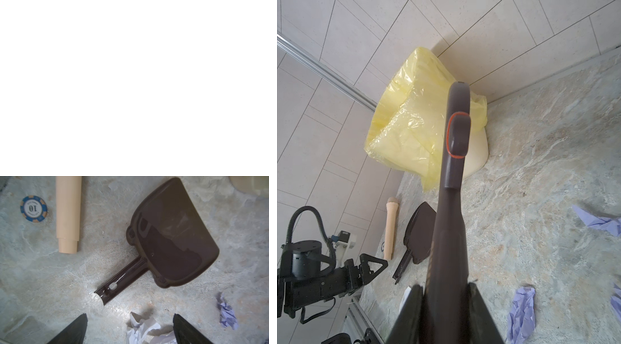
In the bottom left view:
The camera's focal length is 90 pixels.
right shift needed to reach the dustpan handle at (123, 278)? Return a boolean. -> false
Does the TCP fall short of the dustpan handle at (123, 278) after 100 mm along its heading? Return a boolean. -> false
